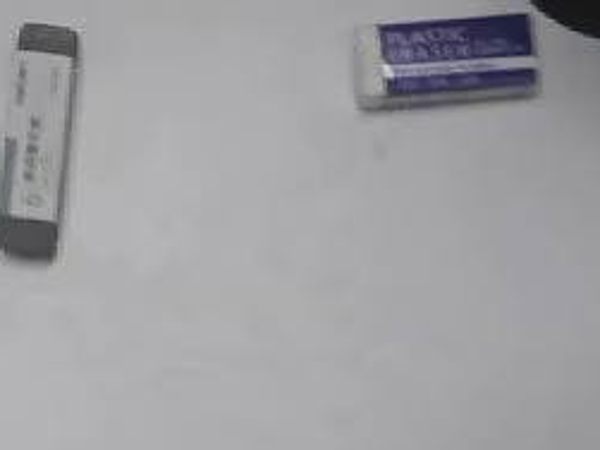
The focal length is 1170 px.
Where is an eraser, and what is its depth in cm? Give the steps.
Pixel: (436, 61)
Endpoints: (354, 69), (537, 54)
Apparent size = √((537 − 354)² + (69 − 54)²) = 184 px
Actual size ≈ 4.8 cm
Depth = focal length × actual size / apparent size = 1170 × 4.8 / 184 = 30.5 cm
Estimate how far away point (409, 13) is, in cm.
32.3
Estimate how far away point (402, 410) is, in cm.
30.9
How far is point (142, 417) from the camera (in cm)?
30.6
